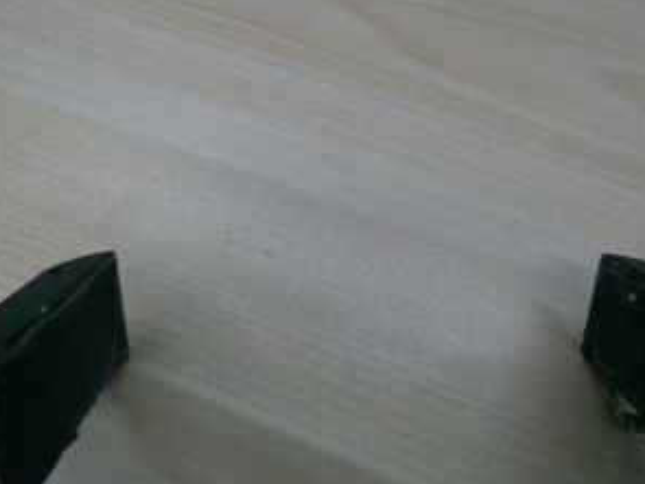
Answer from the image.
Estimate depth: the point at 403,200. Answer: 0.114 metres
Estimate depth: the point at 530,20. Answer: 0.143 metres
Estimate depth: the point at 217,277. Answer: 0.105 metres
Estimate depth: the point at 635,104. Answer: 0.129 metres
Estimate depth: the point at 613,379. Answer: 0.087 metres
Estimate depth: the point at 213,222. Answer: 0.110 metres
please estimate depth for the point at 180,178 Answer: 0.116 metres
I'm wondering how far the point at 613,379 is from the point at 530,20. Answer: 0.107 metres
